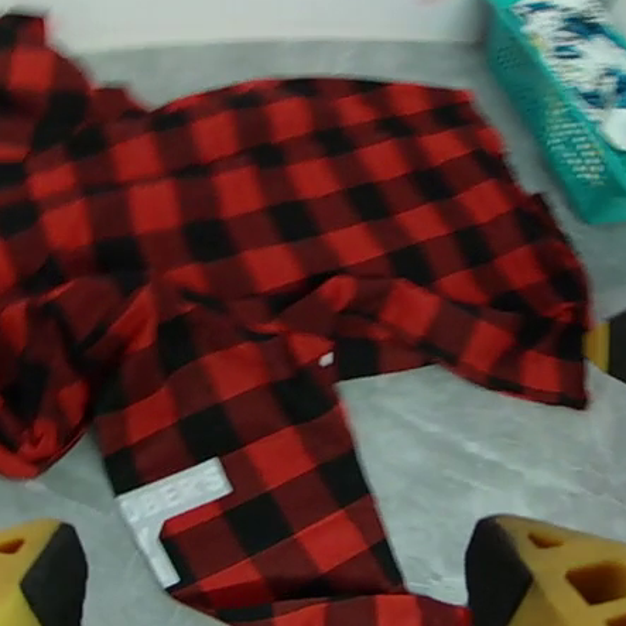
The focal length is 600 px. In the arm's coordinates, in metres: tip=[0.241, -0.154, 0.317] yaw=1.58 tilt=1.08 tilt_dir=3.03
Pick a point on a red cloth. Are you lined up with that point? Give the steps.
Red cloth: pixel (300, 287)
Spot straight below the gripper: (173, 586)
Error right in the image ≈ 0.088 m
Error up in the image ≈ 0.237 m
Image right, in the arm's axes = (cos(yaw), sin(yaw)) = (cos(1.58), sin(1.58)) = (-0.009, 1.000)
Image up, in the arm's axes = (-sin(yaw), cos(yaw)) = (-1.000, -0.009)
Move = error right * image right + error up * image up = 0.088 * (-0.009, 1.000) + 0.237 * (-1.000, -0.009) = (-0.238, 0.086) m
Goal = tip + move = (0.241, -0.154) + (-0.238, 0.086) = (0.003, -0.068) m
Length of the move = sqrt((-0.238)^2 + 0.086^2) = 0.253 m
Lined up (within 0.02 m)? 0.253 >= 0.02, so no
